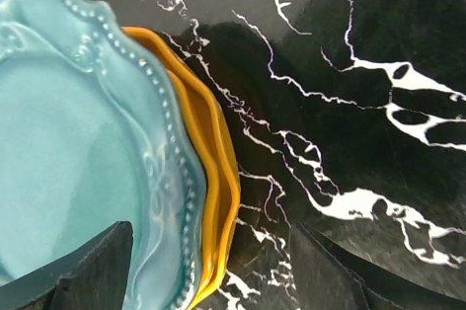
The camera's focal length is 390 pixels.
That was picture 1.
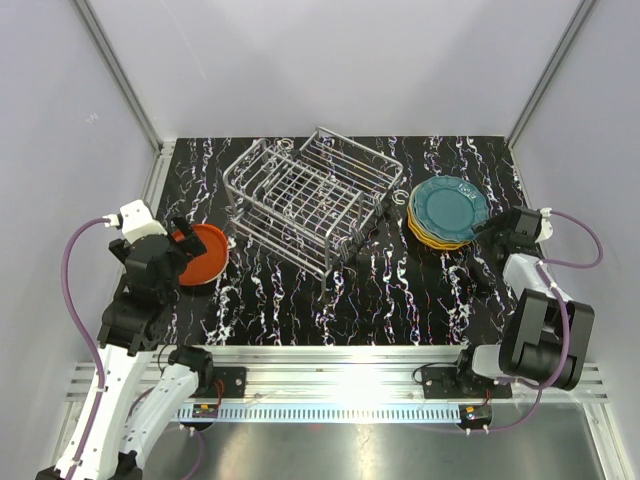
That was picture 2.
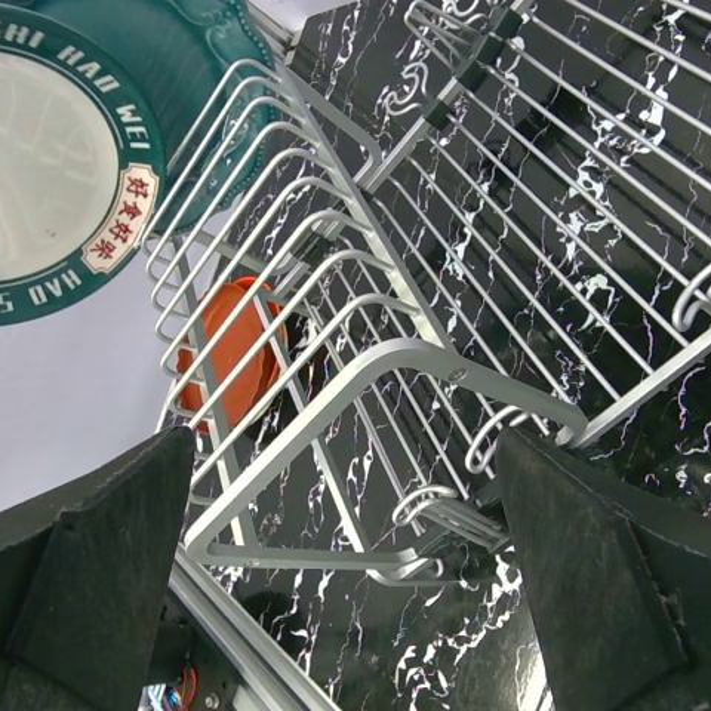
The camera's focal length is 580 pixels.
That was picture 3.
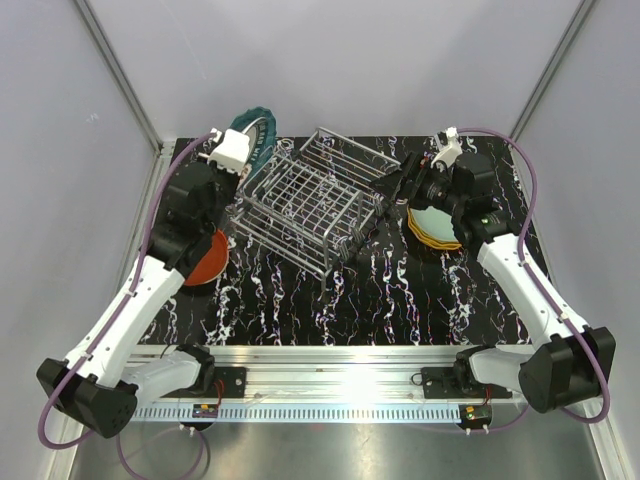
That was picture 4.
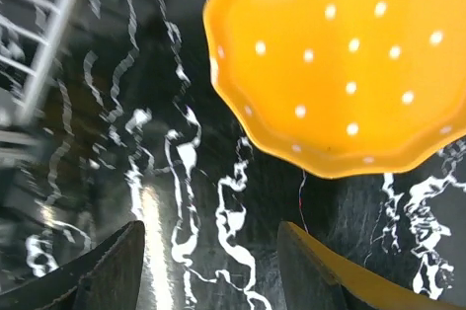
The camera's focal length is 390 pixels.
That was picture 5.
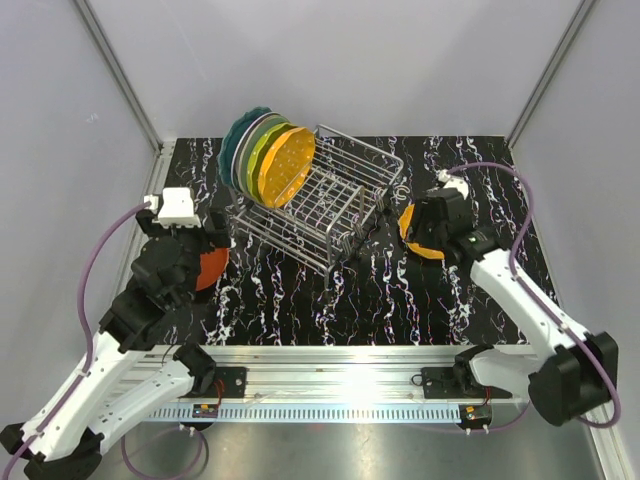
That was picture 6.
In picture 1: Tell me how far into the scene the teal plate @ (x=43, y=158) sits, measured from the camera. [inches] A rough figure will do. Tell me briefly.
Close to 8 in.

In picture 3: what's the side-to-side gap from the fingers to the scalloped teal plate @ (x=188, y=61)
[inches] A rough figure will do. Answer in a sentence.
That's 4 in to the left.

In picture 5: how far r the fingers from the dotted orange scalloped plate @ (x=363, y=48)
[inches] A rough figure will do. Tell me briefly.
About 7 in from the dotted orange scalloped plate @ (x=363, y=48).

